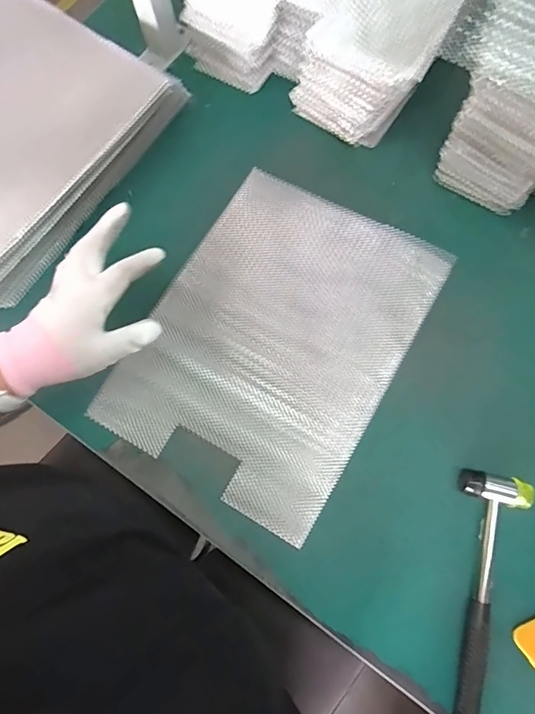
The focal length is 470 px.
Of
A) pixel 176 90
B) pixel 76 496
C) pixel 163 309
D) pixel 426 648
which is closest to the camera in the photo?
pixel 76 496

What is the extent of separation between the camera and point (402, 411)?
0.47 meters

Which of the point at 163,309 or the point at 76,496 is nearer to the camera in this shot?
the point at 76,496

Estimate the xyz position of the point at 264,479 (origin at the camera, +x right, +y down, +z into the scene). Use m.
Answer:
(-0.003, 0.120, 0.456)

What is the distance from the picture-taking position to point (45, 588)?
251 mm

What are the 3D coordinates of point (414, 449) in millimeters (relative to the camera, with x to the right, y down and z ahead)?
(143, 90, 456)

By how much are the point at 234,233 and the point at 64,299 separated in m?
0.19

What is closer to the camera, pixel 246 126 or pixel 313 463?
pixel 313 463

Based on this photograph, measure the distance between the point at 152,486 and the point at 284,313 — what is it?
221 mm

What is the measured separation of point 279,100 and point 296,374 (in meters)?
0.34

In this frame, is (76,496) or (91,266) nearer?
(76,496)

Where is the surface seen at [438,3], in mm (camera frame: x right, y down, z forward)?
(165, -340, 450)

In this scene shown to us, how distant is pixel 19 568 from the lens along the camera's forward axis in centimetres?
25.1

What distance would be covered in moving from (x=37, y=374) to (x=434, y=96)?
50.1 cm

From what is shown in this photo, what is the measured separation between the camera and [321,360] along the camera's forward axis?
1.582ft

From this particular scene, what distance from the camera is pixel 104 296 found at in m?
0.41

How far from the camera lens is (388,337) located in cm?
48.3

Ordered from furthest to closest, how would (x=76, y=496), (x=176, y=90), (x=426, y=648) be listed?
(x=176, y=90), (x=426, y=648), (x=76, y=496)

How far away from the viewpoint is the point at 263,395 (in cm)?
47.8

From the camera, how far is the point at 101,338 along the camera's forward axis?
0.41m

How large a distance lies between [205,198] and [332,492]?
0.39m

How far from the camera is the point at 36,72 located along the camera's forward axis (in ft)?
1.57

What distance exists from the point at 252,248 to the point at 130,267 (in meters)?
0.15
